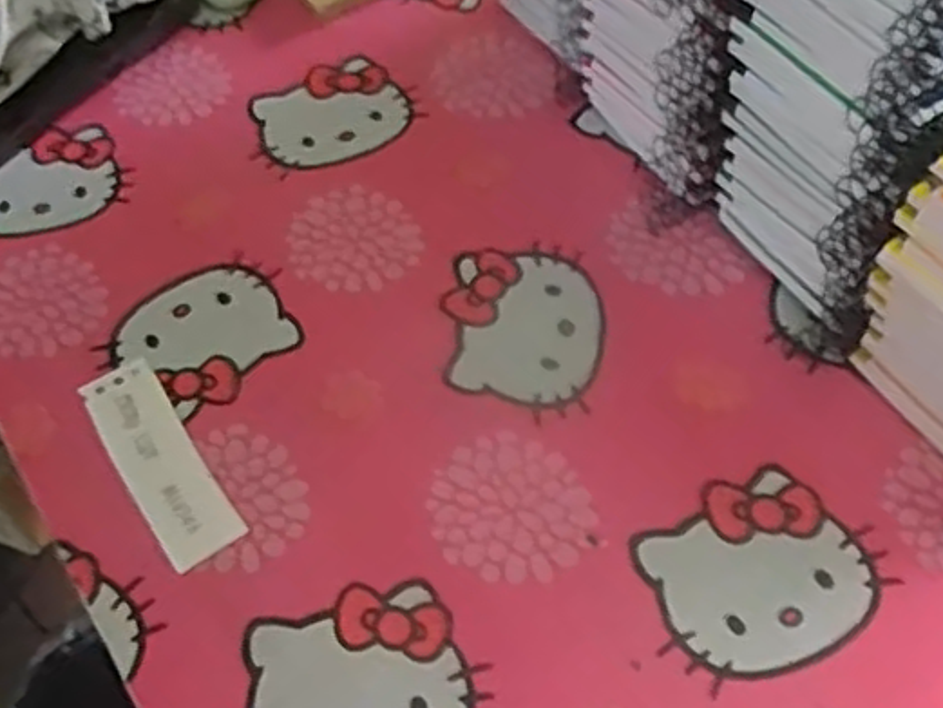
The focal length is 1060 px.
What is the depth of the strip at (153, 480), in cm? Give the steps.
Opposite edges: (106, 373), (216, 555)
Real size ≈ 8.9 cm
Size in the image = √((216 - 106)² + (555 - 373)²) = 213 px
Depth = focal length × real size / size in the image = 1060 × 8.9 / 213 = 44.3 cm
